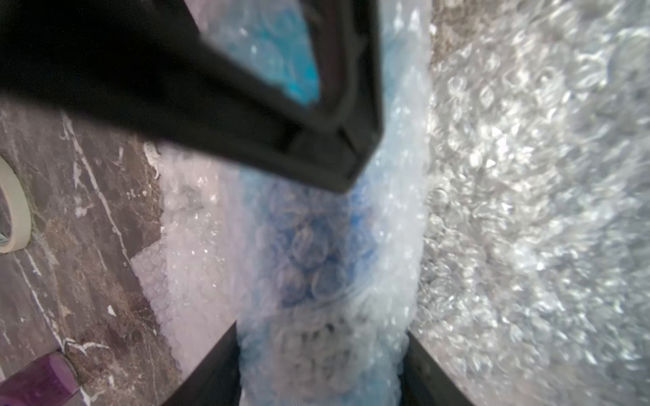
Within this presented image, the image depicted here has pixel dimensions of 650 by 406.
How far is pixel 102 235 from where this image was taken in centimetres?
18.2

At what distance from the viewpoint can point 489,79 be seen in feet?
0.285

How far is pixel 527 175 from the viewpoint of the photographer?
0.089 metres

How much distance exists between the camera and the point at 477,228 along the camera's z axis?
98 millimetres

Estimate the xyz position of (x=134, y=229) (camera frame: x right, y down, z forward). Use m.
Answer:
(-0.135, 0.018, 0.168)

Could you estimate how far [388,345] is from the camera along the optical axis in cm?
6.7

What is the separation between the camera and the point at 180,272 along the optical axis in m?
0.161

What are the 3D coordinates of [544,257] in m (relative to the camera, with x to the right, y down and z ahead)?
(0.092, 0.021, 0.092)

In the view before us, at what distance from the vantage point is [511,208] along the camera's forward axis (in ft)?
0.304

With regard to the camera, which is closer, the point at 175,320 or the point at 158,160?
the point at 158,160

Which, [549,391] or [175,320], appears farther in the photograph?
[175,320]

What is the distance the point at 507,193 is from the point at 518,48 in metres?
0.050

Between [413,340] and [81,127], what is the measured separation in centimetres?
24.2

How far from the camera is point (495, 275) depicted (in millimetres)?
99

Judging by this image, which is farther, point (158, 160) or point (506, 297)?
point (158, 160)

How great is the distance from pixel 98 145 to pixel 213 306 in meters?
0.135

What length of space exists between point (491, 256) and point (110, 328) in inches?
11.70

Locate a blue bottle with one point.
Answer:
(308, 246)
